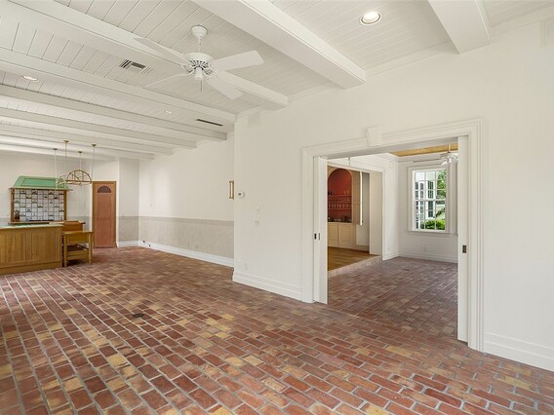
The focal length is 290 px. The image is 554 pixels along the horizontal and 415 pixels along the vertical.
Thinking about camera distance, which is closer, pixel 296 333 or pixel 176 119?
pixel 296 333

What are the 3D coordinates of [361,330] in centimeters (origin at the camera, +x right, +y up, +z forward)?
(95, -140, 338)

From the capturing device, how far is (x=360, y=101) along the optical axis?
3784 millimetres

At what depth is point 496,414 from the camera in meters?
2.04

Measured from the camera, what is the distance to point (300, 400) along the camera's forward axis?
2.13 meters

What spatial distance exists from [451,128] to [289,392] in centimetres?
294

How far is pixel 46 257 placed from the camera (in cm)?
627

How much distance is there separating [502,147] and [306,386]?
278cm

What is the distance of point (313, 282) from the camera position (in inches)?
171

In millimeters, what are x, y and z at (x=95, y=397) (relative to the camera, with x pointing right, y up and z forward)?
(-1333, -1394, 2094)

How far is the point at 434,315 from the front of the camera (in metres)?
3.91

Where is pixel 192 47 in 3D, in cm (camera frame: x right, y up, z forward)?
(-90, 170, 308)

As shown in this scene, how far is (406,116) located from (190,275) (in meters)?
4.76

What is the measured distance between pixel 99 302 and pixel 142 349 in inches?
71.6

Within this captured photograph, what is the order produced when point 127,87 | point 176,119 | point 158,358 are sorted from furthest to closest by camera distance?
point 176,119, point 127,87, point 158,358

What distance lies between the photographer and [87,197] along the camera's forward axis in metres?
9.94

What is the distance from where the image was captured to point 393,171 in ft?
27.3

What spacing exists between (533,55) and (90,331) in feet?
16.9

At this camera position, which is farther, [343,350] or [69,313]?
[69,313]

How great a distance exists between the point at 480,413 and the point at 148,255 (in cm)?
786

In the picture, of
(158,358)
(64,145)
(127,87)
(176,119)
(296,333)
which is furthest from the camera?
(64,145)

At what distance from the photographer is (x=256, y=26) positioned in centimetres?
247
